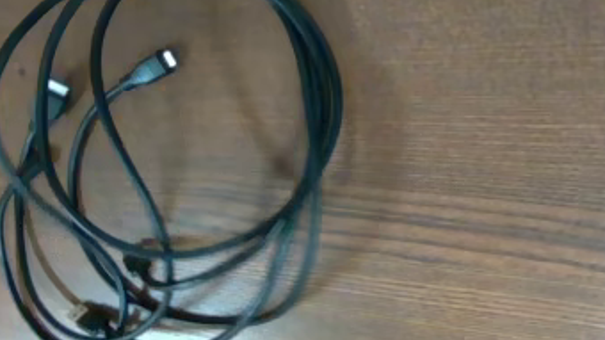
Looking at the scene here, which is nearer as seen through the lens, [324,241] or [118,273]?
[324,241]

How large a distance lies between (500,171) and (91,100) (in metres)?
0.28

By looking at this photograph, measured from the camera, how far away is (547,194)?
271mm

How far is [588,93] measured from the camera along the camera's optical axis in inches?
10.20

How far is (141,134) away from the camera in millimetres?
388

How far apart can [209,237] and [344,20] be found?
158mm

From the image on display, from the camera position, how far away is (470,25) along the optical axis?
0.28 metres

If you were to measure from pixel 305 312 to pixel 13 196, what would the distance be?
254 millimetres

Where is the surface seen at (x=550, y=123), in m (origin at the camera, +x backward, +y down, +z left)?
(-0.268, -0.022, -0.119)

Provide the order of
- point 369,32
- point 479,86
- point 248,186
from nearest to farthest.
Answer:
point 479,86
point 369,32
point 248,186

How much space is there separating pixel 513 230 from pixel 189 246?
0.665ft

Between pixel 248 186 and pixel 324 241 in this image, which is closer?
pixel 324 241

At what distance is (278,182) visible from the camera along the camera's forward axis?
0.34 m

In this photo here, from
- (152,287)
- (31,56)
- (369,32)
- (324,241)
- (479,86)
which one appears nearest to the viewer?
(479,86)

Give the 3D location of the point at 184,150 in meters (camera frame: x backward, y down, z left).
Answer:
(-0.373, -0.012, 0.074)

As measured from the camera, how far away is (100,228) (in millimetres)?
395

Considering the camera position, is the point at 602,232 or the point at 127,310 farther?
the point at 127,310

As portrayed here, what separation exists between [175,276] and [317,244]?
0.359ft

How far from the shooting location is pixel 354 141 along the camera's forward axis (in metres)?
0.32

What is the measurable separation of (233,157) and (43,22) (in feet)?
0.60

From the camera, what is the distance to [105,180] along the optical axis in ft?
1.33

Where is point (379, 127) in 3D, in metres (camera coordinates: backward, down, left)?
(-0.309, -0.023, -0.042)

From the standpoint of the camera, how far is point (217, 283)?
14.54 inches
